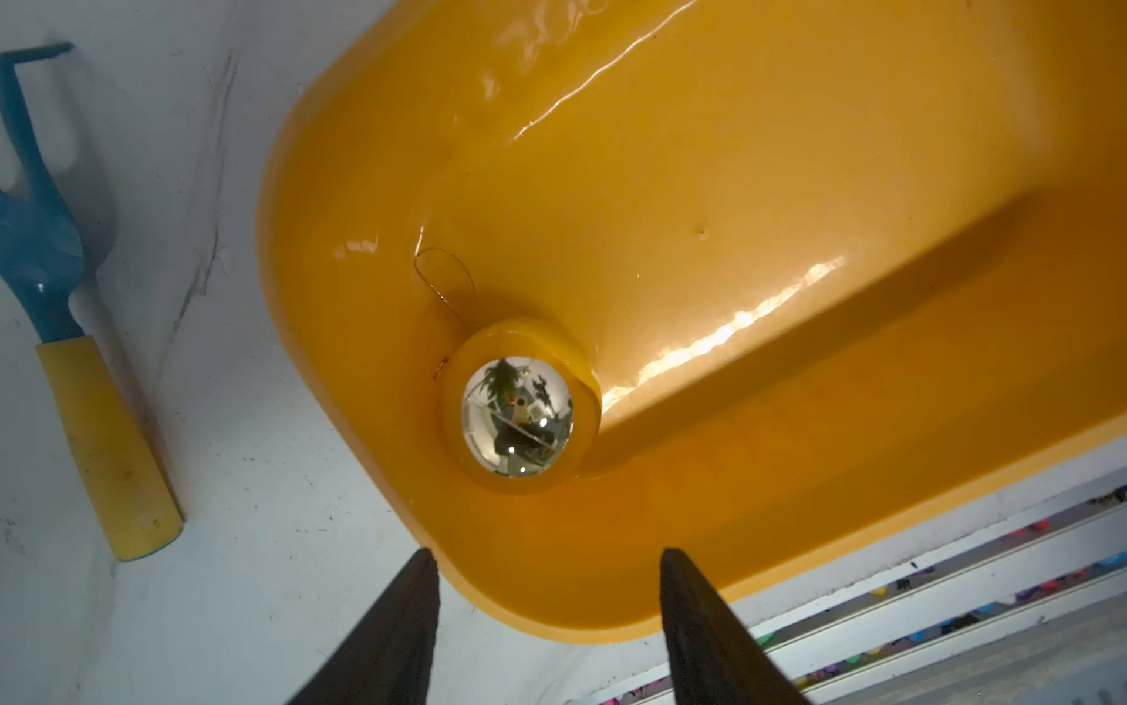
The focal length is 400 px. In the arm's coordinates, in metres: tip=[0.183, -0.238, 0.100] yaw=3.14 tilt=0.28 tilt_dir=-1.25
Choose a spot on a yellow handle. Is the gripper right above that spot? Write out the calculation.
Yellow handle: at (131, 497)
Going straight down, the gripper lands at: (566, 482)
Error right in the picture ≈ -0.204 m
Error up in the picture ≈ -0.031 m
Picture right, in the arm's axes = (cos(yaw), sin(yaw)) = (cos(3.14), sin(3.14)) = (-1.000, 0.002)
Picture up, in the arm's axes = (-sin(yaw), cos(yaw)) = (-0.002, -1.000)
Move = error right * picture right + error up * picture up = -0.204 * (-1.000, 0.002) + (-0.031) * (-0.002, -1.000) = (0.204, 0.031) m
Goal = tip + move = (0.183, -0.238) + (0.204, 0.031) = (0.387, -0.207) m
Length of the move = sqrt(0.204^2 + 0.031^2) = 0.206 m
Lined up (within 0.02 m)? 0.206 >= 0.02, so no
